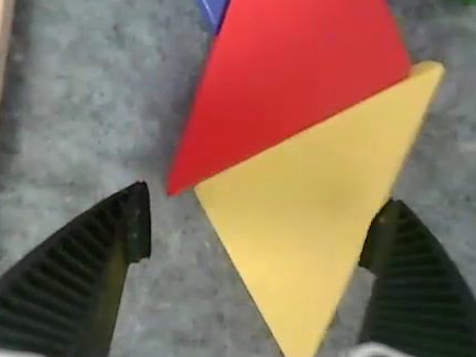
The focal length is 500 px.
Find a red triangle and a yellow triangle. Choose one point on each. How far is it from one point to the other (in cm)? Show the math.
Red triangle: pixel (308, 44), depth ~ 12.4 cm
Yellow triangle: pixel (291, 212), depth ~ 13.4 cm
Difference across the image ~ 4.4 cm
Depth difference = 13.4 - 12.4 = 1.0 cm
Total distance = sqrt(difference across the image**2 + depth difference**2) = sqrt(4.4**2 + 1.0**2) = 4.5 cm
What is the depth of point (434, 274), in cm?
9.3
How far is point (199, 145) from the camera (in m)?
0.128
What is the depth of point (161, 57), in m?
0.129
